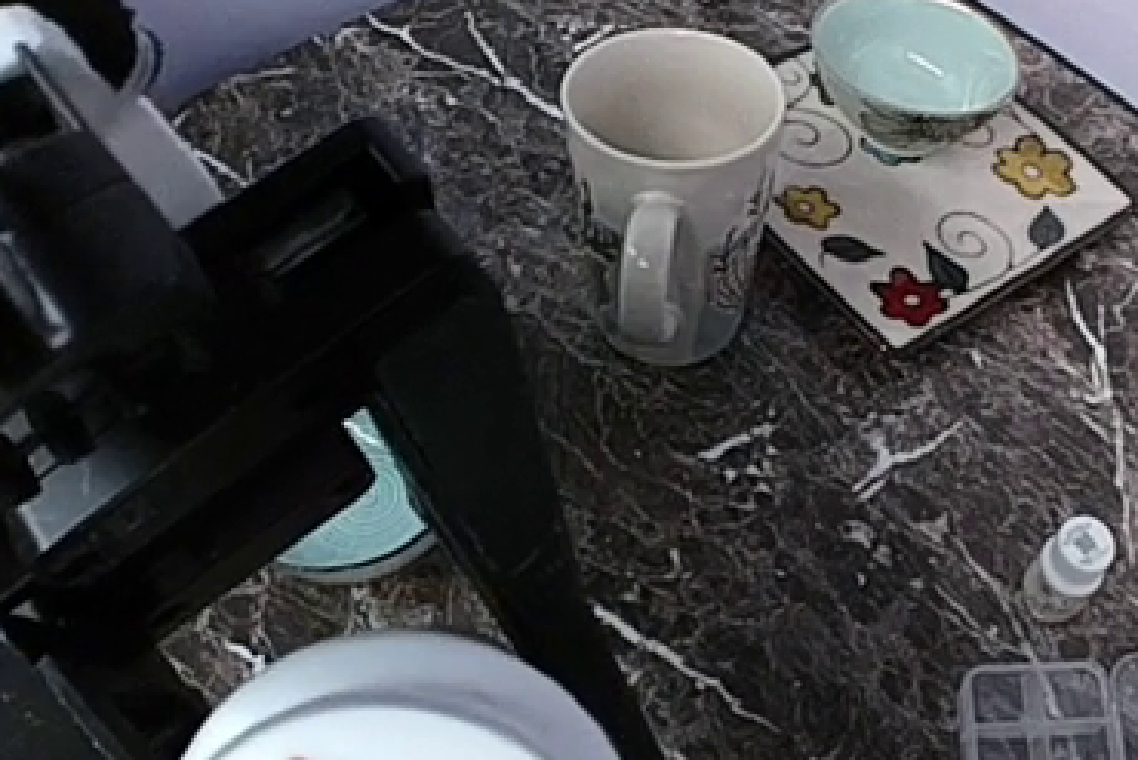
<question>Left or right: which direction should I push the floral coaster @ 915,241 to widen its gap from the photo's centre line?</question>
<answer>right</answer>
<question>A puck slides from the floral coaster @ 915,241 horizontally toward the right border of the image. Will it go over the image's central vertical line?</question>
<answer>no</answer>
